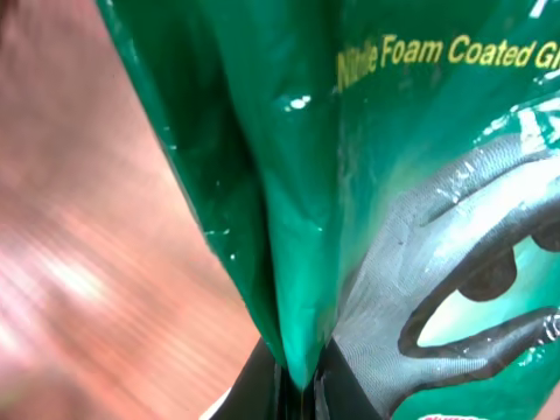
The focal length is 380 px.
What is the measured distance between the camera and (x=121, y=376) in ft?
1.00

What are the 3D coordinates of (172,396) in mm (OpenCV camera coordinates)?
(-82, 143, 293)

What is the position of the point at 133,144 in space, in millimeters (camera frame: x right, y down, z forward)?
(-117, -53, 308)

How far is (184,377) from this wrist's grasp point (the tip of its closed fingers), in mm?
230

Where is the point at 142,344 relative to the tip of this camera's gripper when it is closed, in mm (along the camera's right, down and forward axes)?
(-111, 71, 205)

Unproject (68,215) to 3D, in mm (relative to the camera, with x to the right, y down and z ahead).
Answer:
(-175, 4, 320)

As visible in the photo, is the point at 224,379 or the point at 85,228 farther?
the point at 85,228

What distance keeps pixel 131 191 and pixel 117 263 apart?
58mm

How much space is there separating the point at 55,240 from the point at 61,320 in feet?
0.21

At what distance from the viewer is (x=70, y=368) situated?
31.5cm

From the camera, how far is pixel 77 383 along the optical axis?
31.3 cm

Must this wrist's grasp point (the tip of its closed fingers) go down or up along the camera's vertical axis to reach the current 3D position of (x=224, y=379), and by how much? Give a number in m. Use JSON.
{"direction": "down", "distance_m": 0.092}

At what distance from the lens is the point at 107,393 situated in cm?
30.6

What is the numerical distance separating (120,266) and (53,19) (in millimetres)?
221

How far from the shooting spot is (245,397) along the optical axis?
62 millimetres

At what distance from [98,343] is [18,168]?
16.6cm

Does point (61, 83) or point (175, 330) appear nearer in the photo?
point (175, 330)

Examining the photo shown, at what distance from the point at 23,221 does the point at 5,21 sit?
17.8 cm

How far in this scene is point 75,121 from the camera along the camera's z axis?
0.32m

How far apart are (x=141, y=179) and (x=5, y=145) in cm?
13.8

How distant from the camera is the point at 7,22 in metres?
0.34

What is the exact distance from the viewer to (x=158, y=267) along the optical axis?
0.982 feet

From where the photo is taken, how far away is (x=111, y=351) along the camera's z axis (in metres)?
0.31

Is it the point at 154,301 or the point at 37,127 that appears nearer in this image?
the point at 154,301
